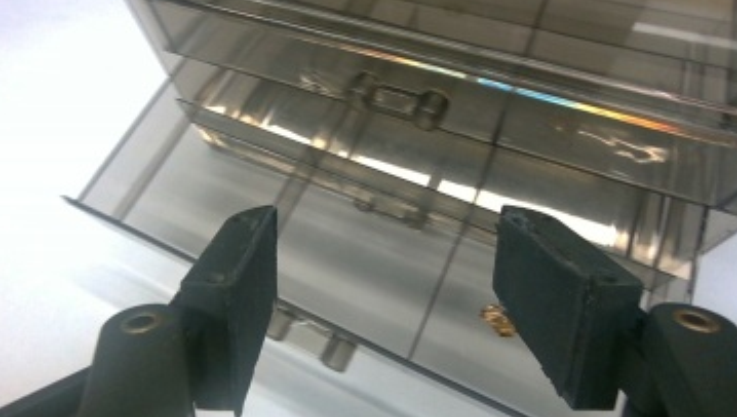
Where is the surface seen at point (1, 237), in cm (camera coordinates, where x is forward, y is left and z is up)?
(23.3, 20.1, -1.6)

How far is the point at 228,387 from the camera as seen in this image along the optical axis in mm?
70

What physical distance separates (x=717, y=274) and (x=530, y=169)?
93 mm

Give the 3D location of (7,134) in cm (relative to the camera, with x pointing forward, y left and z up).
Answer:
(27.0, 22.9, 4.7)

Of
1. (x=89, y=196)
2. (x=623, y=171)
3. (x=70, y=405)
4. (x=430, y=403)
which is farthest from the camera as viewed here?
(x=89, y=196)

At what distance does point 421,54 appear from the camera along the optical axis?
0.14 m

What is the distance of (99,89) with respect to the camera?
0.29m

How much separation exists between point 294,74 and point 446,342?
13.0cm

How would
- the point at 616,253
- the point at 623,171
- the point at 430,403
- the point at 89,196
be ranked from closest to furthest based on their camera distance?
the point at 623,171
the point at 430,403
the point at 616,253
the point at 89,196

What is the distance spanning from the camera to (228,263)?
75mm

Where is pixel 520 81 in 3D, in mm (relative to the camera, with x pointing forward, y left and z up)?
(138, -46, 39)

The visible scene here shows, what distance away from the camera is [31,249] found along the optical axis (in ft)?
0.75

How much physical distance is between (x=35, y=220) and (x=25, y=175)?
0.120ft

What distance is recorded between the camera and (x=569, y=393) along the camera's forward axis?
7.7cm

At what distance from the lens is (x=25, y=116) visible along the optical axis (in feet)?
0.91

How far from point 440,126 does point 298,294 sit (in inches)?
4.07

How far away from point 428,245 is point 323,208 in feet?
0.19

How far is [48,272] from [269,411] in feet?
0.46

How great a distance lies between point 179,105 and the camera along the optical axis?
0.688 feet

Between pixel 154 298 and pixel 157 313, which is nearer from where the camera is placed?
pixel 157 313

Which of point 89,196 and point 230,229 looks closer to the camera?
point 230,229

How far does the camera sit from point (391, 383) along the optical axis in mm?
190

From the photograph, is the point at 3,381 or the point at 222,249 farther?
the point at 3,381
